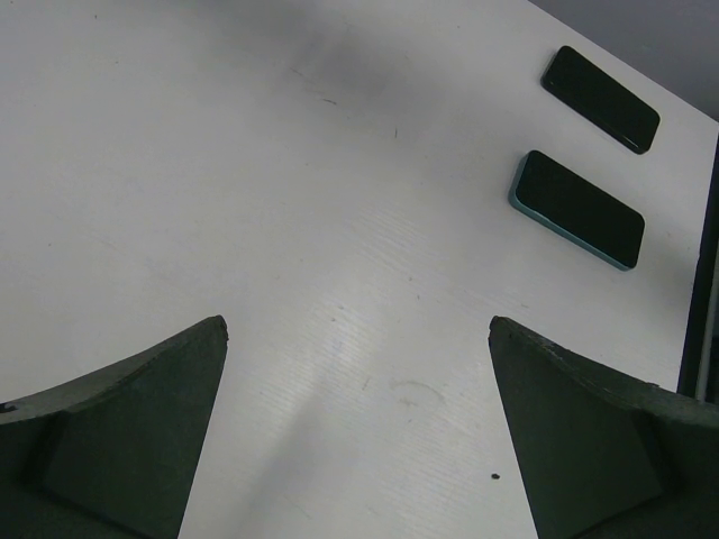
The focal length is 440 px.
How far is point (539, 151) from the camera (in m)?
0.440
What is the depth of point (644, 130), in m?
0.498
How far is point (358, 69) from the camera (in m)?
0.428
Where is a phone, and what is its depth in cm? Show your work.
Pixel: (573, 79)
Opposite edges: (551, 63), (654, 137)
Size in pixels = sqrt((654 - 551)^2 + (137 - 63)^2) = 127 px
True size: about 14.6 cm
Depth = focal length * true size / size in pixels = 440 * 14.6 / 127 = 50.6 cm
